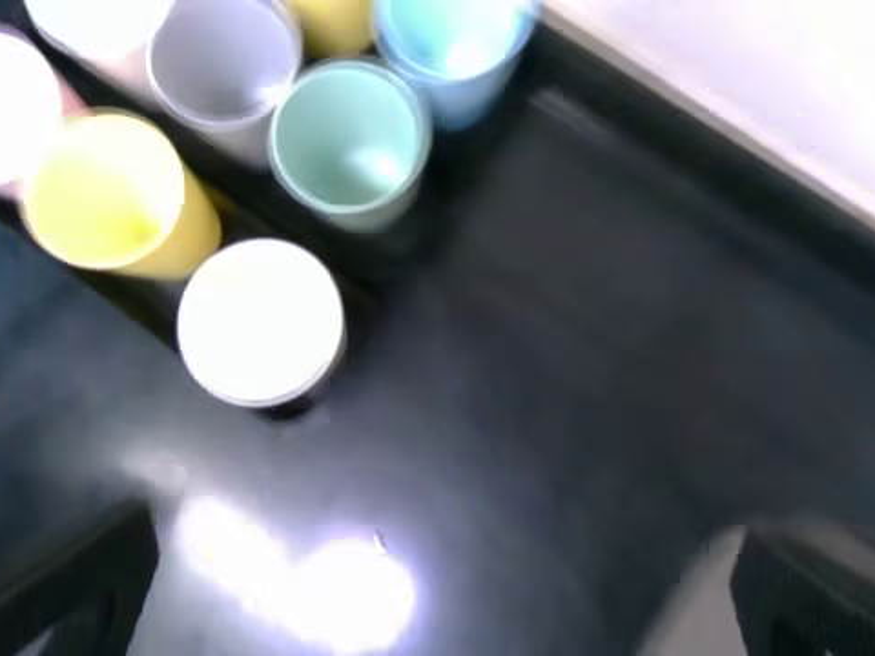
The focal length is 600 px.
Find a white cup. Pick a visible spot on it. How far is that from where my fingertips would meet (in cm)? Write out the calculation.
Where the fingertips would meet: pixel (445, 545), depth ≈ 9.7 cm
White cup: pixel (259, 319), depth ≈ 29.7 cm
Ahead = object depth - fingertip depth = 29.7 - 9.7 = 20.0 cm
Right of the fingertips ≈ -9.2 cm
Down from the fingertips ≈ -4.2 cm
Straight-line distance = √(ahead² + right² + down²) = √(20.0² + (-9.2)² + (-4.2)²) = 22.4 cm
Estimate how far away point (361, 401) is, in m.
0.379
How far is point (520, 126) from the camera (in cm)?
39.7
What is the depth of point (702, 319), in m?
0.388
